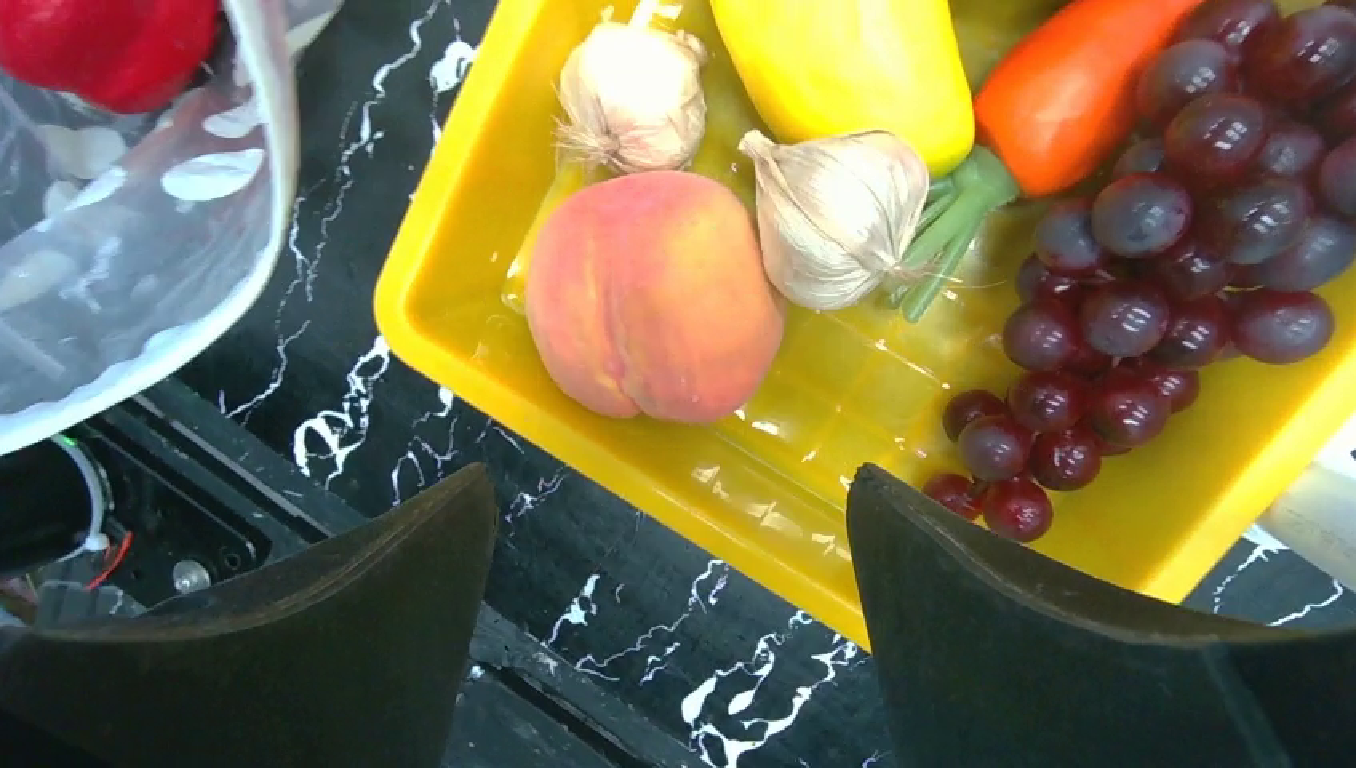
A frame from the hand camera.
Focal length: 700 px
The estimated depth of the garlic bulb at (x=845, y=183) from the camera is 6.9 inches.
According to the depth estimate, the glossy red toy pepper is 9.3 inches from the camera.
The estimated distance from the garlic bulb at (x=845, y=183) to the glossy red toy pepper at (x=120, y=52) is 9.9 inches.
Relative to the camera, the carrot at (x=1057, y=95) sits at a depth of 7.6 inches.
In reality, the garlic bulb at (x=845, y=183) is 1.7 inches wide.
